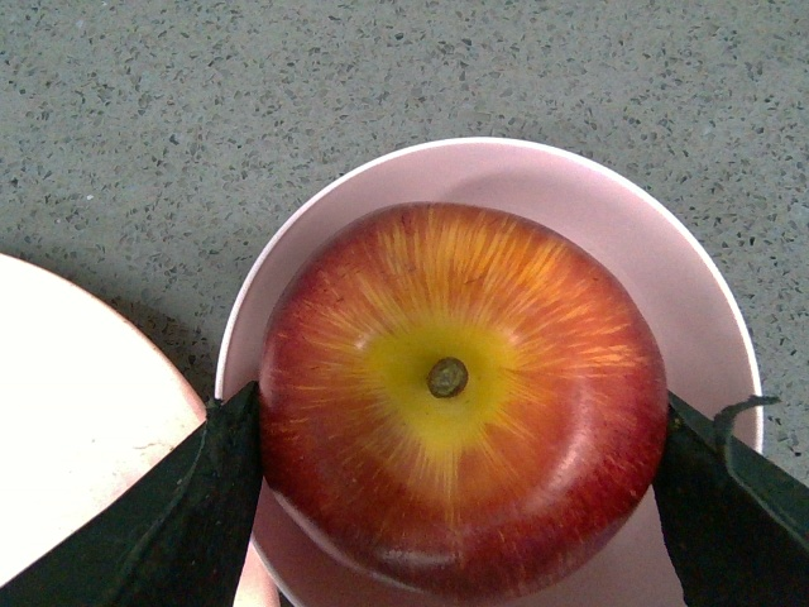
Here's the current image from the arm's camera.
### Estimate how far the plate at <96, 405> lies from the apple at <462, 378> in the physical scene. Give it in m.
0.117

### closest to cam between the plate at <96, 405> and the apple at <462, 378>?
apple

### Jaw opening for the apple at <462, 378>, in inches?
2.7

